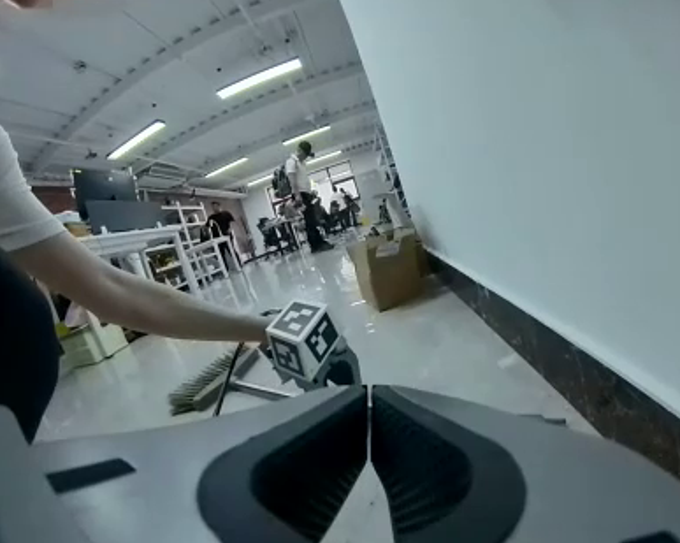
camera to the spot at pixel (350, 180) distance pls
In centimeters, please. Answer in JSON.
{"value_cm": 507.8}
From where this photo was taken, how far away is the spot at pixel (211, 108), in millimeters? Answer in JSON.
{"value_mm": 4194}
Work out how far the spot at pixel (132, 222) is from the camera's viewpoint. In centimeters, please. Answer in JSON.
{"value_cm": 206.7}
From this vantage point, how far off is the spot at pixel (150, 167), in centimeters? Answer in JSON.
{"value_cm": 503.3}
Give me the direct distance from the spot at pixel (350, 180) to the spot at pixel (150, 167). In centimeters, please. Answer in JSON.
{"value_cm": 442.9}
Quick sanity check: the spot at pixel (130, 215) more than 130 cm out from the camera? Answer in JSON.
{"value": true}
